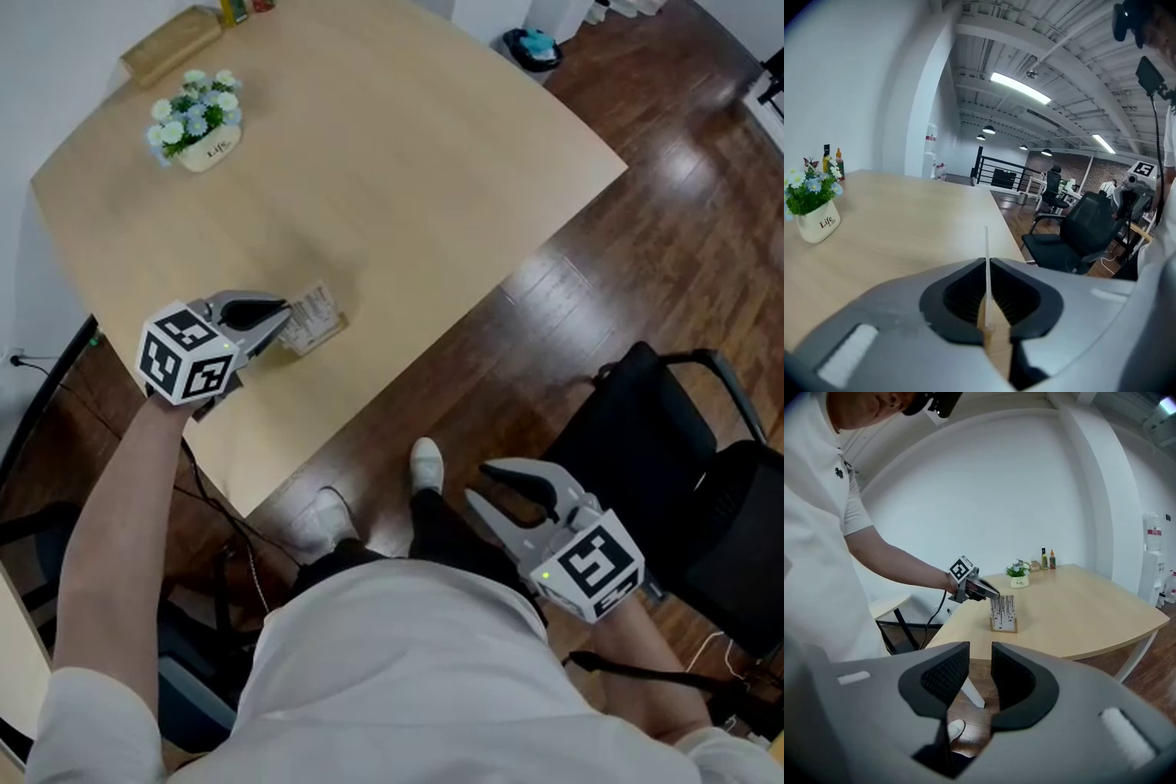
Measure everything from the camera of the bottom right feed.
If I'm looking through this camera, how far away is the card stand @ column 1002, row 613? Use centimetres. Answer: 40.1 centimetres
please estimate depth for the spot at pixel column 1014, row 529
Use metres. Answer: 0.990 metres
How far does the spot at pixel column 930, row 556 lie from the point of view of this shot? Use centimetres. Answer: 128.4 centimetres
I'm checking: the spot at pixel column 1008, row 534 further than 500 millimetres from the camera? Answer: Yes
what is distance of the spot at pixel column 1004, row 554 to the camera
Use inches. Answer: 43.3 inches
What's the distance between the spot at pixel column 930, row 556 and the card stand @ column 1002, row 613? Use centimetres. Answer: 120.0 centimetres
